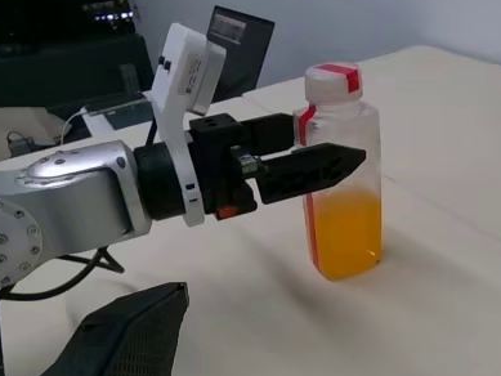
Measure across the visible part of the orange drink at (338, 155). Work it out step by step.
Actual size ~ 16.2 cm
Edge pixels: (333, 63), (345, 279)
Size in pixels = sqrt((345 - 333)**2 + (279 - 63)**2) = 216 px
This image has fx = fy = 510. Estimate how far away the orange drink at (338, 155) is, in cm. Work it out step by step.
Distance = focal length * actual size / size in pixels = 510 * 16.2 / 216 = 38.2 cm
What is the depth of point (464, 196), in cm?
48.7
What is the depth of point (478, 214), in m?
0.46
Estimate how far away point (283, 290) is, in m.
0.40
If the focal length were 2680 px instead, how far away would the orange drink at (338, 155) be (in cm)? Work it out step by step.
Distance = focal length * actual size / size in pixels = 2680 * 16.2 / 216 = 201.0 cm
